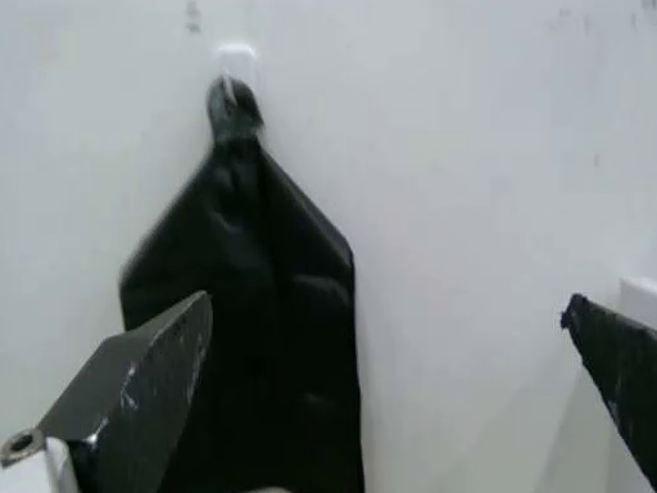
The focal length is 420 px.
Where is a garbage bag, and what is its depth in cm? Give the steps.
Pixel: (241, 238)
Edge pixels: (122, 307), (353, 295)
Size in pixels = sqrt((353 - 122)^2 + (307 - 295)^2) = 231 px
Physical size: about 28.0 cm
Depth = focal length * physical size / size in pixels = 420 * 28.0 / 231 = 50.9 cm
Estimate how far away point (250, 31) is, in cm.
49.0
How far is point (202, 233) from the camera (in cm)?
49.3
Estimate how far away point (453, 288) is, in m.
0.51
